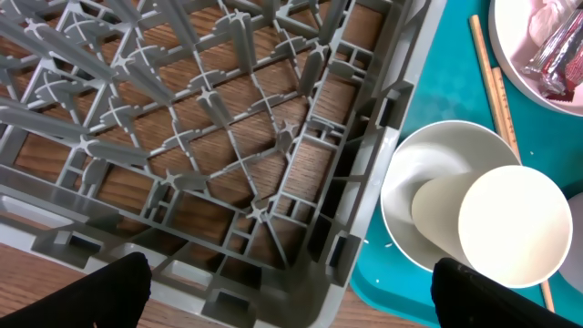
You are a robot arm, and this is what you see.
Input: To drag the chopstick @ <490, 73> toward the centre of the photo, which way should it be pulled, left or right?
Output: left
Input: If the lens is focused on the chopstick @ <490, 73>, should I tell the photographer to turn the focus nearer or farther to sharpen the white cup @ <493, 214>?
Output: nearer
